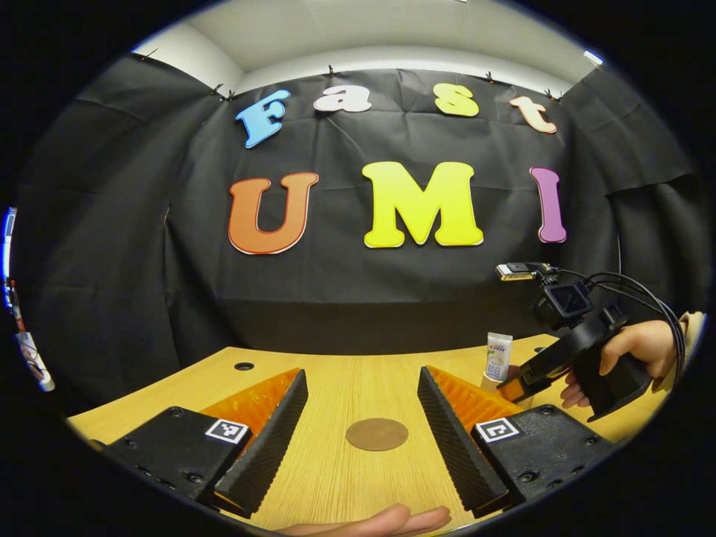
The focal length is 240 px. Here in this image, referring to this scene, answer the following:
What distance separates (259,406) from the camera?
0.093 metres

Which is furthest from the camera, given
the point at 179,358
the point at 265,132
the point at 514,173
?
the point at 265,132

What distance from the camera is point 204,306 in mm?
635

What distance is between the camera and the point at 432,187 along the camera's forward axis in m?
0.649

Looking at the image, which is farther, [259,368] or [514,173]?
[514,173]

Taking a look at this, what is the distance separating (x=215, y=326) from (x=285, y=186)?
54.9cm

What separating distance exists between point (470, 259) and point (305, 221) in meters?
0.496

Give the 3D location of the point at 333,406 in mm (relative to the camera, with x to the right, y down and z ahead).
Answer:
(-45, 279, 360)

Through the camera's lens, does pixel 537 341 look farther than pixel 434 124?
No

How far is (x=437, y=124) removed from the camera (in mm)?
671

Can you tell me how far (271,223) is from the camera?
66.8 centimetres

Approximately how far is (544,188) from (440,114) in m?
0.482

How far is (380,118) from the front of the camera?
686 mm

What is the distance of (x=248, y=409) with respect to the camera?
0.087m

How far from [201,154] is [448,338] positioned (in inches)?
43.00

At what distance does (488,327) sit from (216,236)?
2.960ft

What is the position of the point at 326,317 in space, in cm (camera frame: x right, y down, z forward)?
(-8.9, 15.4, 64.5)

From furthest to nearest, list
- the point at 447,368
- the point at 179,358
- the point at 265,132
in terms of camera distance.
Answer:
the point at 265,132 > the point at 179,358 > the point at 447,368

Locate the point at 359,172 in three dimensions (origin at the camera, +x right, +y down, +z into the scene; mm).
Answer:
(2, -331, 673)

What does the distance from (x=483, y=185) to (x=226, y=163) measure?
0.874m

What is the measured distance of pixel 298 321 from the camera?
2.125ft

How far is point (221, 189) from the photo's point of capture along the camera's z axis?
669 millimetres
